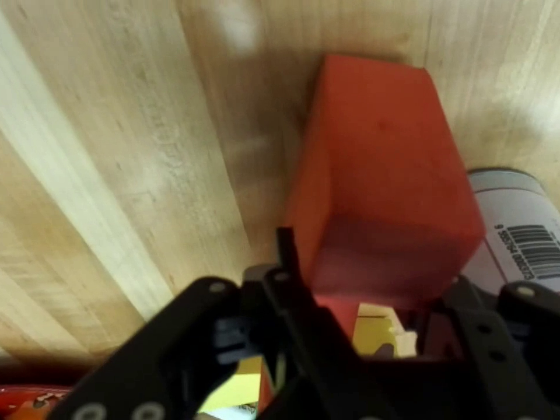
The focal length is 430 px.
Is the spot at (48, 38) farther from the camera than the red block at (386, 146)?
Yes.
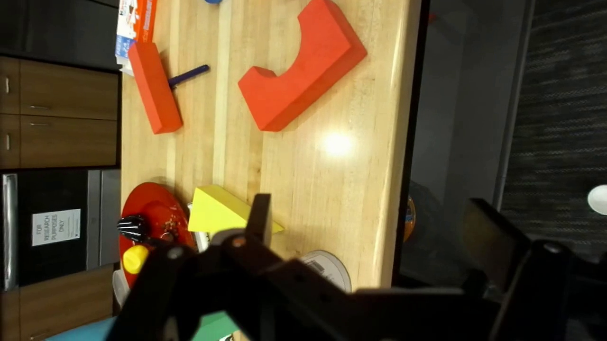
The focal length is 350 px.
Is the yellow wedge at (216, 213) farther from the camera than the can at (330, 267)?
Yes.
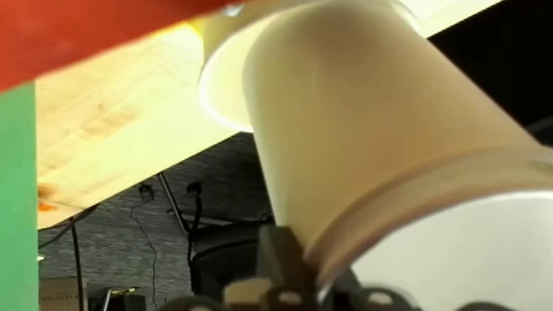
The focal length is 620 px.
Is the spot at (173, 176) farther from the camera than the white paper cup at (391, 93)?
Yes.
